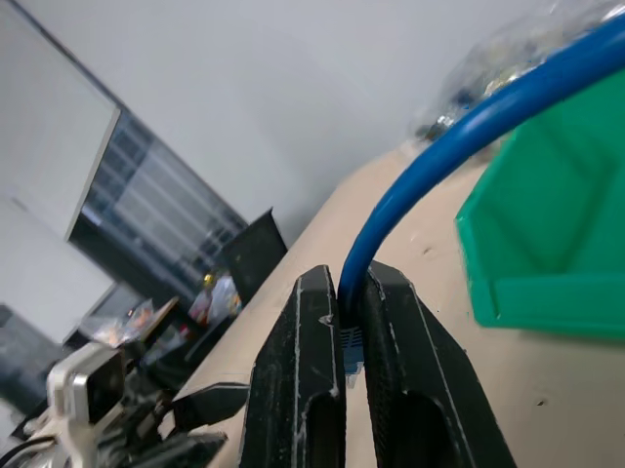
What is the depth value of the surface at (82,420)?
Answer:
9.9 inches
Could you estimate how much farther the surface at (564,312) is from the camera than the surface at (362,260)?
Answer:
3.9 inches
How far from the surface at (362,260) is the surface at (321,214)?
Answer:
27.5 inches
